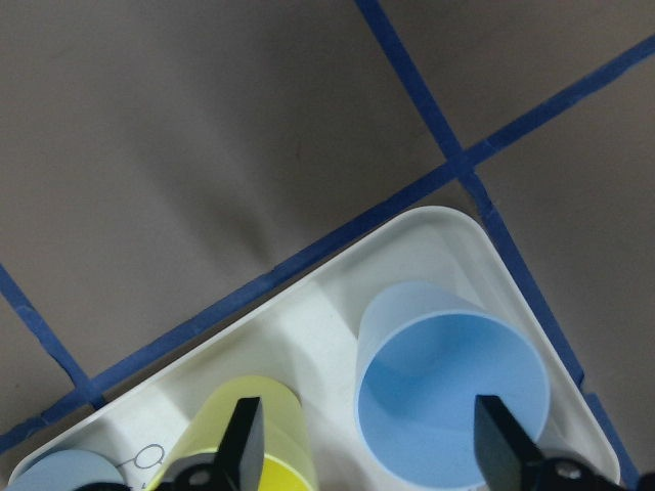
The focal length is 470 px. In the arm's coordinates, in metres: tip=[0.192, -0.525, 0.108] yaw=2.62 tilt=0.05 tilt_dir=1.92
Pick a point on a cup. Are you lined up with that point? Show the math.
Cup: pixel (433, 352)
Where the gripper would land: (360, 387)
Gap right in the image: about 0.047 m
Gap up in the image: about -0.016 m, ignoring height (the point only appears above the landing spot because of the viewpoint)
Image right, in the arm's axes = (cos(yaw), sin(yaw)) = (cos(2.62), sin(2.62)) = (-0.867, 0.498)
Image up, in the arm's axes = (-sin(yaw), cos(yaw)) = (-0.498, -0.867)
Move = gap right * image right + gap up * image up = 0.047 * (-0.867, 0.498) + (-0.016) * (-0.498, -0.867) = (-0.033, 0.037) m
New position = tip + move = (0.192, -0.525) + (-0.033, 0.037) = (0.159, -0.488) m
Length of the move = sqrt((-0.033)^2 + 0.037^2) = 0.050 m
Lined up (within 0.02 m)? 0.050 >= 0.02, so no
